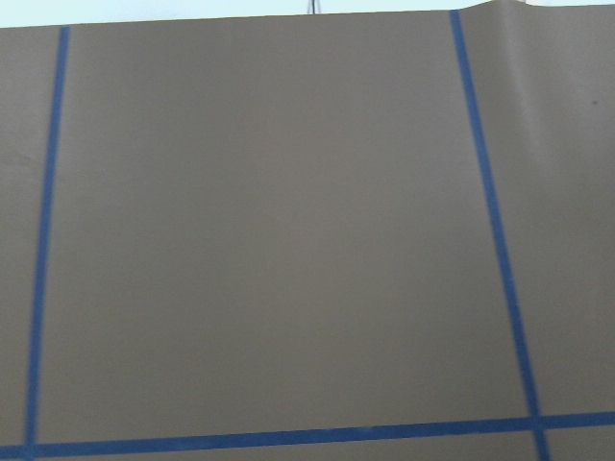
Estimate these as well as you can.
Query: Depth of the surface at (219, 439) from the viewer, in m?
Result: 0.359 meters
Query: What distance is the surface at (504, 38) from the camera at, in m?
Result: 0.449 meters
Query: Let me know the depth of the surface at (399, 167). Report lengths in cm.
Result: 41.7 centimeters
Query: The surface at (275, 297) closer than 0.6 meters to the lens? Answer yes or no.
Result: yes
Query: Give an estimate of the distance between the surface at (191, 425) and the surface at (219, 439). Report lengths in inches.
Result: 1.0 inches
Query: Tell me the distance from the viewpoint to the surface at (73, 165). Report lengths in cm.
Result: 43.1 centimeters
